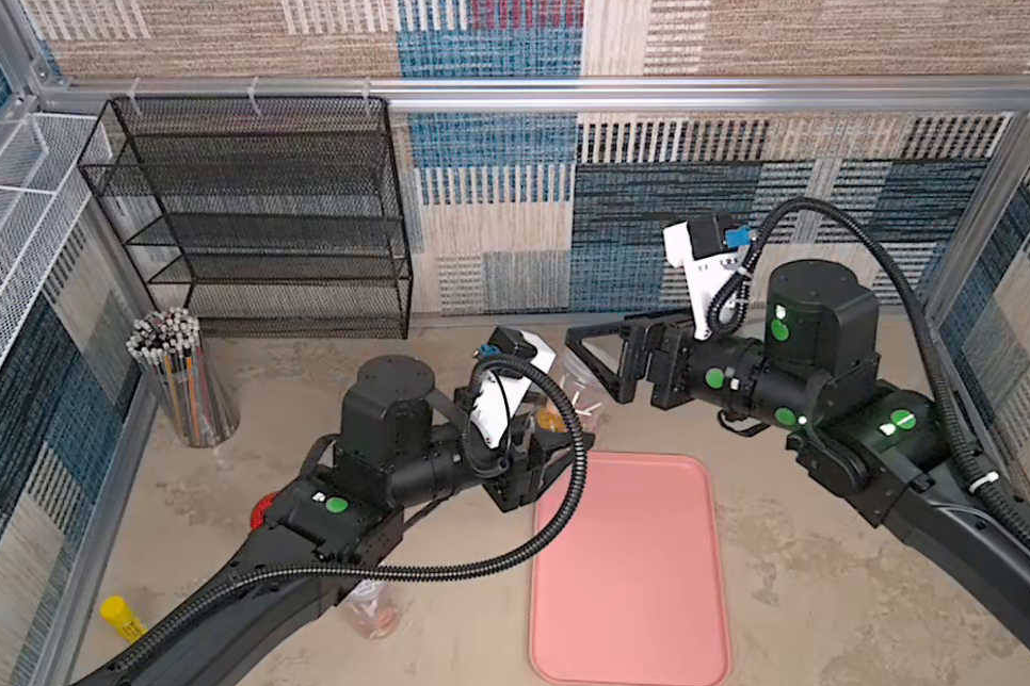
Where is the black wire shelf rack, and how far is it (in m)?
(243, 215), 1.118 m
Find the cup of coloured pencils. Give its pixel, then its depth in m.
(207, 411), 1.047 m
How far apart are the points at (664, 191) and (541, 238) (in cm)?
18.5
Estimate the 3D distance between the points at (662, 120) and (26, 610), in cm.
96.5
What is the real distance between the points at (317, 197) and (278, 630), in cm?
74.1
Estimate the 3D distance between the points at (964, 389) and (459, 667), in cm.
84.8
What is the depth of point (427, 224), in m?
1.141
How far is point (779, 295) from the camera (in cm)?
53.3
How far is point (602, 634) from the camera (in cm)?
91.3
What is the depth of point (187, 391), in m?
1.012
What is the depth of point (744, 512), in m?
1.023
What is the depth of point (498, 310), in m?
1.267
